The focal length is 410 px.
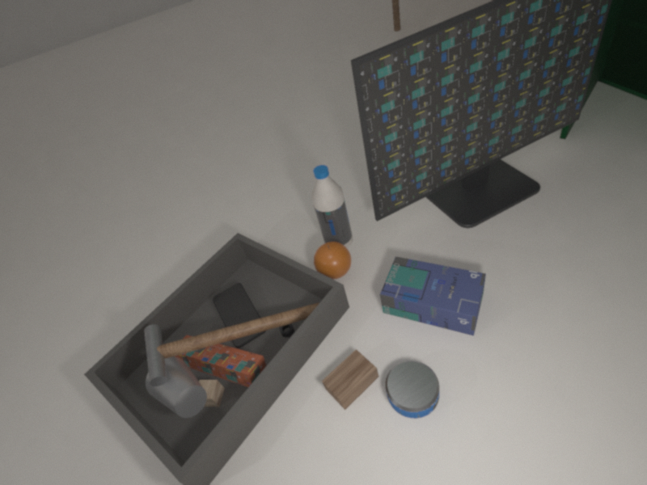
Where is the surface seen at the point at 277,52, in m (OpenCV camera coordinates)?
(-0.205, -0.854, 1.823)

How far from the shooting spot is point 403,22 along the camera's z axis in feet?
5.783

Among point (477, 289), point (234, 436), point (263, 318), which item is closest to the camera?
point (234, 436)

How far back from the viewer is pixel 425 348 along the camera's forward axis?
28.31 inches

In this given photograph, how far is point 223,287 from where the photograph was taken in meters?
0.913

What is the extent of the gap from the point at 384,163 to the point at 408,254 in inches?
8.42

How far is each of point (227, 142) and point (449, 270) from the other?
35.82 inches

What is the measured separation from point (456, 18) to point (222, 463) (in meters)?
0.803

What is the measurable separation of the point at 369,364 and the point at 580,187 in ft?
2.082

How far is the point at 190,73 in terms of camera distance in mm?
1858

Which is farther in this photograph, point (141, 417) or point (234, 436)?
point (141, 417)

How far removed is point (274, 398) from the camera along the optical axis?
0.704 metres

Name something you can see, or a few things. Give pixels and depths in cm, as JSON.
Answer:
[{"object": "hammer", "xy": [209, 339], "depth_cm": 71.7}, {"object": "box", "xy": [433, 294], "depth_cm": 71.9}, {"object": "cup", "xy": [179, 390], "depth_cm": 64.7}, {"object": "phone", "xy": [236, 311], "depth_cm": 83.6}]

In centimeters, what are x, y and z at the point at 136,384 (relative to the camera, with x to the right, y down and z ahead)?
(-36.2, 27.5, 78.7)

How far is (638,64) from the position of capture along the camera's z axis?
1.165 meters

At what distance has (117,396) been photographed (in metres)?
0.709

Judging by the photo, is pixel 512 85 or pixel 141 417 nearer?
pixel 141 417

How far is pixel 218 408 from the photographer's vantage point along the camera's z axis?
0.718 meters
